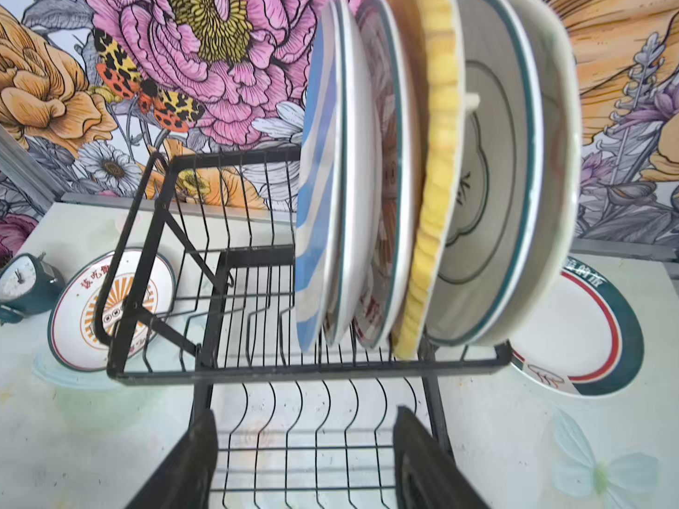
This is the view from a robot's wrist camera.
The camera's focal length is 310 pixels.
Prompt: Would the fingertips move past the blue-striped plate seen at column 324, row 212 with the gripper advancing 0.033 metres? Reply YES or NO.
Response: NO

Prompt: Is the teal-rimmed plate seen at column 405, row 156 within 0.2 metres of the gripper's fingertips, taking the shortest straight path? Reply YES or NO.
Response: YES

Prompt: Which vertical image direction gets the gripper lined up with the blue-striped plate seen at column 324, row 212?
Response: Up

